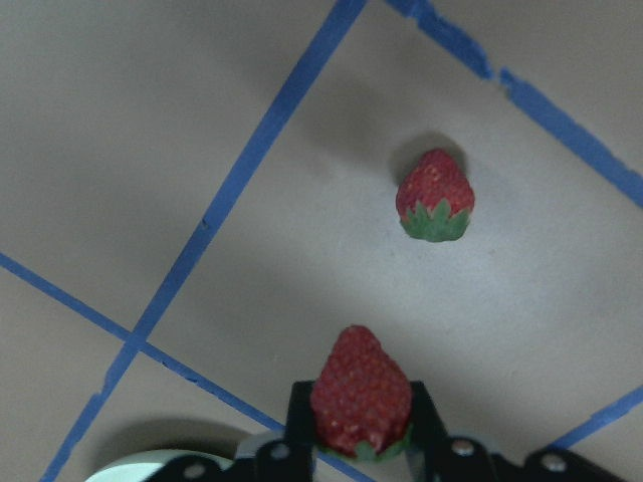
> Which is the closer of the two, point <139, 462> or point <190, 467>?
point <190, 467>
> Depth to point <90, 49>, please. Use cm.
20.4
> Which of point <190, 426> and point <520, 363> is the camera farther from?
point <190, 426>
